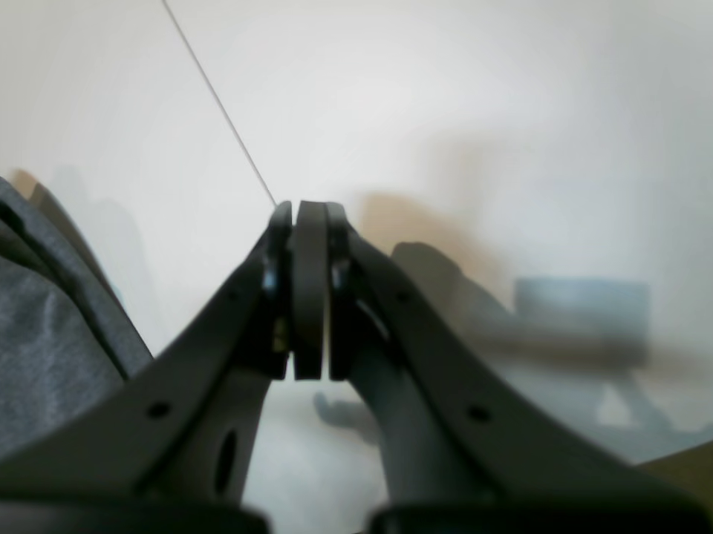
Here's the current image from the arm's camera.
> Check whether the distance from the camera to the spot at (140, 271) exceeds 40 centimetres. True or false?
false
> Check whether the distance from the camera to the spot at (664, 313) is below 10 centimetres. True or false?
false
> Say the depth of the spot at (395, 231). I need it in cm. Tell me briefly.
The spot at (395, 231) appears at a camera distance of 18.8 centimetres.
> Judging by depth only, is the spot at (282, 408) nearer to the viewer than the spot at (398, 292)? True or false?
false
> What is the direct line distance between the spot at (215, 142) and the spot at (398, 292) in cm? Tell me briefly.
The distance of the spot at (215, 142) from the spot at (398, 292) is about 15.7 centimetres.
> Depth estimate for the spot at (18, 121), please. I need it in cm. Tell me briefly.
The distance from the camera to the spot at (18, 121) is 23.1 centimetres.
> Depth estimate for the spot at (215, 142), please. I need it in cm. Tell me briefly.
Measured from the camera, the spot at (215, 142) is 20.2 centimetres away.
